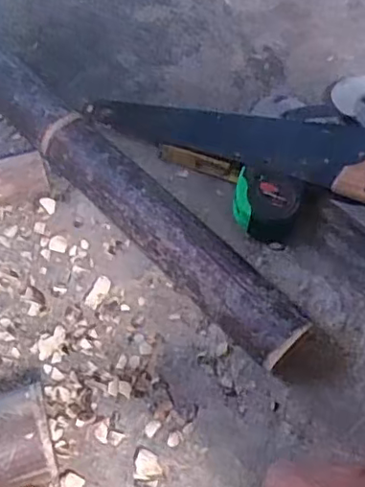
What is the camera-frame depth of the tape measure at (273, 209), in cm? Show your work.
Edge pixels: (275, 173), (255, 240)
Physical size across the line of sight ≈ 8.1 cm
Size in pixels = √((275 - 255)² + (240 - 173)²) = 70 px
Focal length ≈ 580 px
Depth = focal length × physical size / size in pixels = 580 × 8.1 / 70 = 67.1 cm
